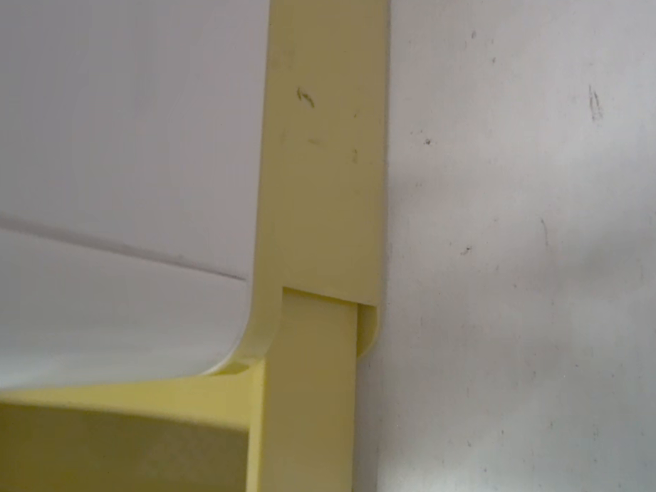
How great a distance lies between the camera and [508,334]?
0.476 ft

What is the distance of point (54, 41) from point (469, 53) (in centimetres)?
13.8

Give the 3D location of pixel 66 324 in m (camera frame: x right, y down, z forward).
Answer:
(-0.034, 0.010, 0.064)

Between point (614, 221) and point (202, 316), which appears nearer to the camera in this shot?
point (202, 316)

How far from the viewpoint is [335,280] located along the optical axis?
0.433ft

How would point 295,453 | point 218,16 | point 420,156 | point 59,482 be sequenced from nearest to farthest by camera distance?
point 218,16 < point 295,453 < point 420,156 < point 59,482

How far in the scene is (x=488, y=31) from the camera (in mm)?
163

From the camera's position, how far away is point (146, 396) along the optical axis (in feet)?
0.608

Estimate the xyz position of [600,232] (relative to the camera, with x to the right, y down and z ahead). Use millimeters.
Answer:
(82, -4, 139)

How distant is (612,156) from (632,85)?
0.022 m

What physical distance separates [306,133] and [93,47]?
0.197 ft

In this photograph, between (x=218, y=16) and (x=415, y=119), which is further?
(x=415, y=119)

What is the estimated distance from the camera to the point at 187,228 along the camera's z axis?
0.267ft

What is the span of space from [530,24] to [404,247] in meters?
0.082

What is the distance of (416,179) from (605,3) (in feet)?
0.258

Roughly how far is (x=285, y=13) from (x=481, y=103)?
7.7 centimetres

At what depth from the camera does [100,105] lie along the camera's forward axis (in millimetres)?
69

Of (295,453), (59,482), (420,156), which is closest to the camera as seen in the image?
(295,453)

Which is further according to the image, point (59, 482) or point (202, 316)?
point (59, 482)

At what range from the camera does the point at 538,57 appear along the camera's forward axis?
0.155m

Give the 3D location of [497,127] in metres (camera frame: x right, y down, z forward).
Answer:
(0.057, -0.037, 0.157)

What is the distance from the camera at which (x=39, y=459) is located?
0.654 ft

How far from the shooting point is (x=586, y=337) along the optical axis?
0.447 ft
